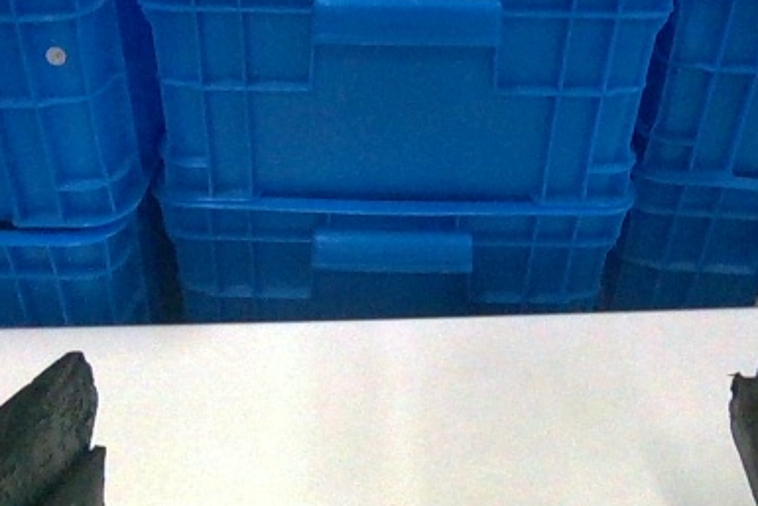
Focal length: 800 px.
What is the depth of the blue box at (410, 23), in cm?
45.5
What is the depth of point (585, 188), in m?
0.505
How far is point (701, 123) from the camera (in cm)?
52.3
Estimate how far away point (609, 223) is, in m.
0.519
